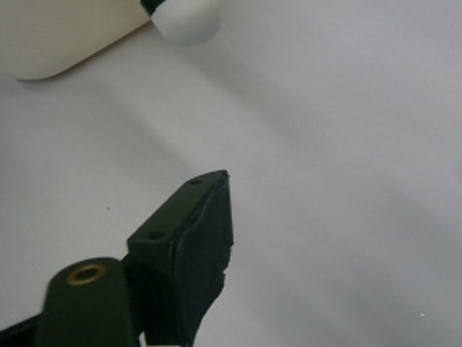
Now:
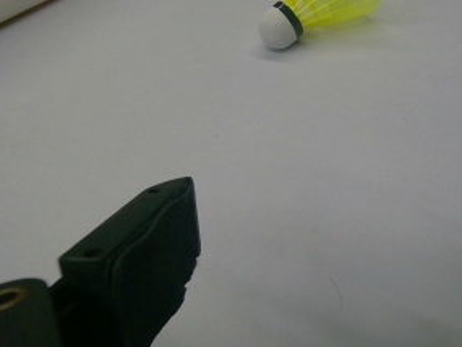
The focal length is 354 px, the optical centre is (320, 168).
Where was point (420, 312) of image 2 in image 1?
out of view
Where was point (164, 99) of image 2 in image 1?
[358, 222]
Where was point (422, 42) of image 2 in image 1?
out of view
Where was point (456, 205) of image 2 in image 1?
out of view
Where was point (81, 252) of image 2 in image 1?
on the gripper
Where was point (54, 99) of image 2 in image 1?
[232, 169]
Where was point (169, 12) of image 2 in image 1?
[354, 52]
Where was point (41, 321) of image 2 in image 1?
on the gripper
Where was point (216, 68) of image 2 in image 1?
[417, 188]
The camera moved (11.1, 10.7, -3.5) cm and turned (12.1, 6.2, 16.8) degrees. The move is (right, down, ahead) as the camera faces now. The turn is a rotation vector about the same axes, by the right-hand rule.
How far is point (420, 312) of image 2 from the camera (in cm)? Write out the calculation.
Same point in image 1: out of view, so can't triangulate
Depth by eye ≈ 12.0 cm
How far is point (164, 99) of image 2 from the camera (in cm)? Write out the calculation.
Same point in image 1: (358, 222)
Lens distortion: small
With the camera's turn undone = (358, 222) rotated by (-12.1, -6.2, -16.8) degrees = (347, 292)
Parallax in y = 292 - 99 = 193 px
Pixels from centre = 292 - 168 = 124 px
Depth = (focal length × move down - pixels from centre × move ahead) / parallax = (354 × 10.7 - 124 × (-3.5)) / 193 = (3787.8 - (-434)) / 193 = 4221.8 / 193 = 21.9 cm
